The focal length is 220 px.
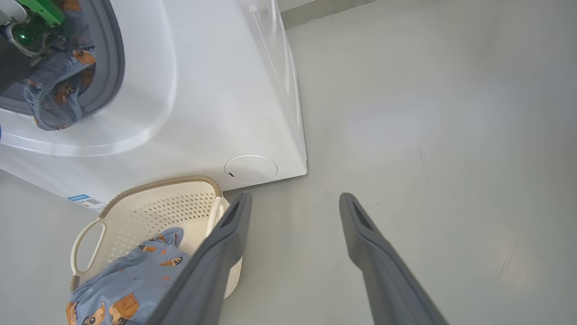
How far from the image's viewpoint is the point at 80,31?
270mm

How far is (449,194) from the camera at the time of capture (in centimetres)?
37.4

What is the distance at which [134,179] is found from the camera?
446 mm

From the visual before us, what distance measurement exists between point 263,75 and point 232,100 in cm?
5.7

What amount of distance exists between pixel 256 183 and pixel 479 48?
64.6 centimetres

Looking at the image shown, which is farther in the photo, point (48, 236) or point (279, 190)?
point (48, 236)

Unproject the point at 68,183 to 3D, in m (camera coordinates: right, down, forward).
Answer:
(-0.451, 0.047, 0.445)

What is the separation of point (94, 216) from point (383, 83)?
882 millimetres

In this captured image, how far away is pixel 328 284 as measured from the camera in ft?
1.165

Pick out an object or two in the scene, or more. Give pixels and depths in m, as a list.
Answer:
- cream basket (167, 205): 0.474 m
- white washing machine (216, 99): 0.300 m

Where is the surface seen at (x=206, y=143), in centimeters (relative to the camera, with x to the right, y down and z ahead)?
(-13.3, -2.8, 37.2)

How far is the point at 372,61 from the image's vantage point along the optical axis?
2.078ft

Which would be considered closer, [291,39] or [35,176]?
[35,176]

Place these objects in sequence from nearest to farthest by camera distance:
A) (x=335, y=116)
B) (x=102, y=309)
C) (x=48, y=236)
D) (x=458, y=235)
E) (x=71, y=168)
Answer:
(x=102, y=309)
(x=458, y=235)
(x=71, y=168)
(x=335, y=116)
(x=48, y=236)

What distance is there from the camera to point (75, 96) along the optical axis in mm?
309

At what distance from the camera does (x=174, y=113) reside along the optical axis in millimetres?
317

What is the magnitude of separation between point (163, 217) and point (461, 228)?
22.51 inches

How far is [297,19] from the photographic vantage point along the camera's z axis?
0.841 metres
